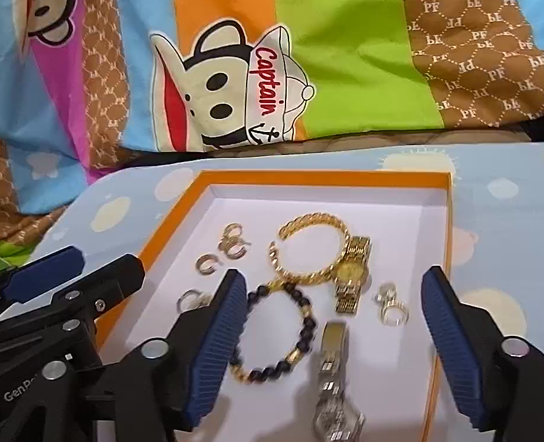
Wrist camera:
* **silver watch in view:** Yes
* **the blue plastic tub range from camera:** Blue plastic tub not found
* **depth reading for the gold watch at column 352, row 274:** 21.4 centimetres
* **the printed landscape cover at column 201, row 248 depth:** Not in frame
